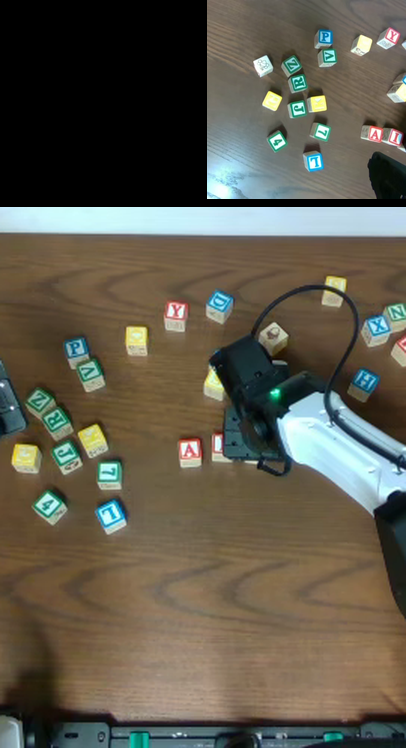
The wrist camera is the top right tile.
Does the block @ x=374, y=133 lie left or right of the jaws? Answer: To line up with the block @ x=374, y=133, the gripper must shift right.
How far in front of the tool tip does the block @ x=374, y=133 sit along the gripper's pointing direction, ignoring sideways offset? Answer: Projected onto the approach axis, the distance from the fingertips to the block @ x=374, y=133 comes to 229 millimeters.
